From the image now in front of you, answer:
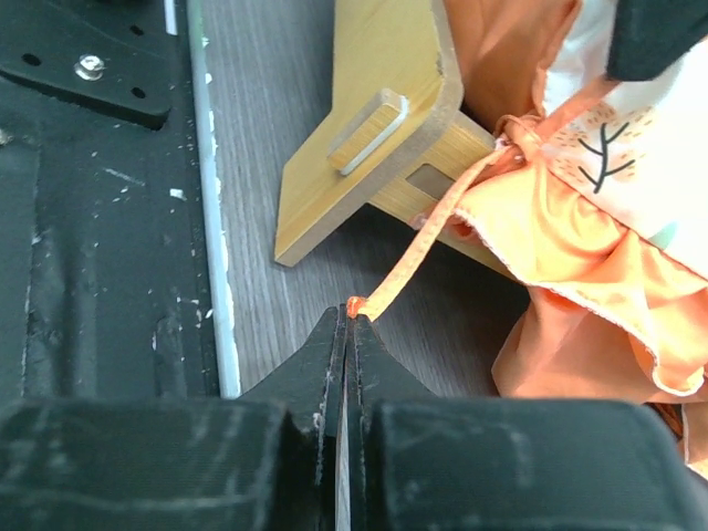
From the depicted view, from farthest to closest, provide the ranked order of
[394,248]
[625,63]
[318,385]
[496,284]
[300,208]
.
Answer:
[496,284] > [394,248] > [300,208] > [625,63] > [318,385]

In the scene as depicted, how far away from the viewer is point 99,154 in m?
0.195

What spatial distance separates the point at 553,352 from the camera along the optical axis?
0.193m

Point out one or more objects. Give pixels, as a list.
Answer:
- thin orange ribbon (422, 246)

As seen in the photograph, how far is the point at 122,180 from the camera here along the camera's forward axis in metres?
0.197

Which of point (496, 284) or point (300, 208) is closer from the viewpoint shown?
point (300, 208)

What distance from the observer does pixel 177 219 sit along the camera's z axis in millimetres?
206

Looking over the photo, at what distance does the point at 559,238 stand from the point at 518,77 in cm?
6.4

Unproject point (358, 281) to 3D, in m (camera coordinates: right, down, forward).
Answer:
(0.003, 0.009, 0.259)

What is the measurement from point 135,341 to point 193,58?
165 millimetres

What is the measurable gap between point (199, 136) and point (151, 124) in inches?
1.00

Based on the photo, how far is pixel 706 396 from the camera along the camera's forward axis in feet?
0.864

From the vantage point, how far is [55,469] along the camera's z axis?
31mm

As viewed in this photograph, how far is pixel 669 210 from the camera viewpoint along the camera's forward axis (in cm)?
18.2

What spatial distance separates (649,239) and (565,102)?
67 mm

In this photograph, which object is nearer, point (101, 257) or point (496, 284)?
point (101, 257)

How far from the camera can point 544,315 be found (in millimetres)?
178

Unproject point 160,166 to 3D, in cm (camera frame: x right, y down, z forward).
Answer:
(-8.6, -4.4, 21.3)
